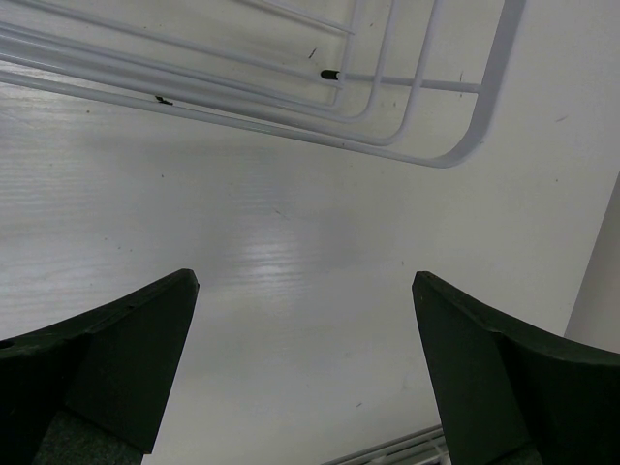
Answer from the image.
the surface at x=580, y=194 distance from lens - 0.37 meters.
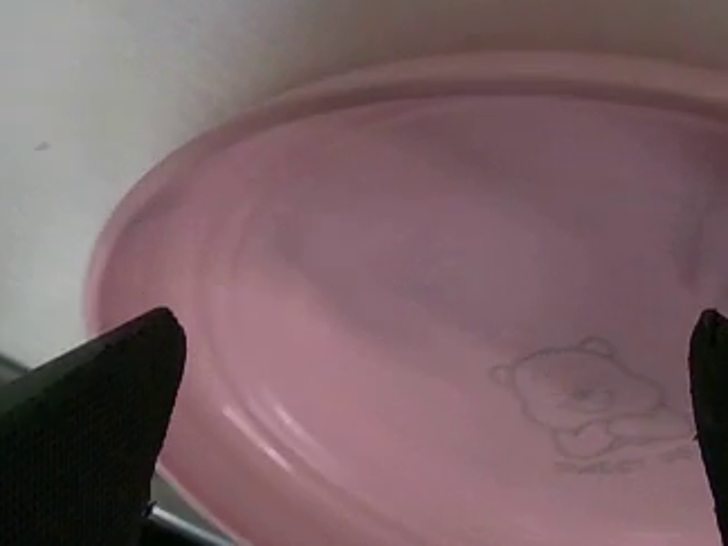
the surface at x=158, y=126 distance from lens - 0.17 meters.
